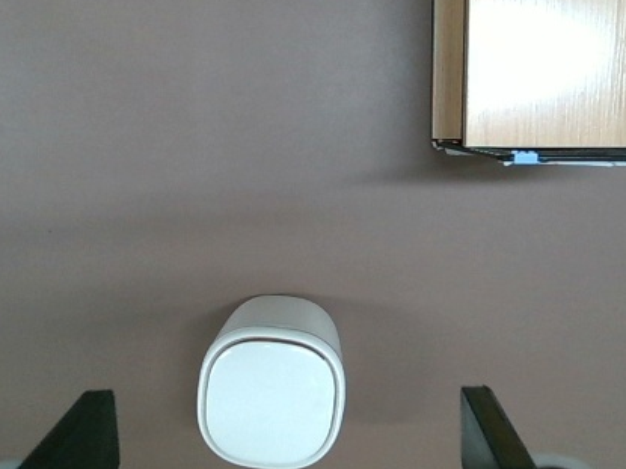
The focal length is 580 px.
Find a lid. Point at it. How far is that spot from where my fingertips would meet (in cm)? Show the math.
Where the fingertips would meet: at (294, 383), depth ≈ 15.5 cm
Lid: at (272, 401), depth ≈ 52.3 cm
Forward = object depth − fingertip depth = 52.3 − 15.5 = 36.8 cm
Right of the fingertips ≈ -4.3 cm
Down from the fingertips ≈ 14.4 cm
Straight-line distance = √(forward² + right² + down²) = √(36.8² + (-4.3)² + 14.4²) = 39.8 cm
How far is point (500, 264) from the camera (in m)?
0.654
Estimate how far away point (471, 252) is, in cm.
65.2
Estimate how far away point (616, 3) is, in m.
0.475
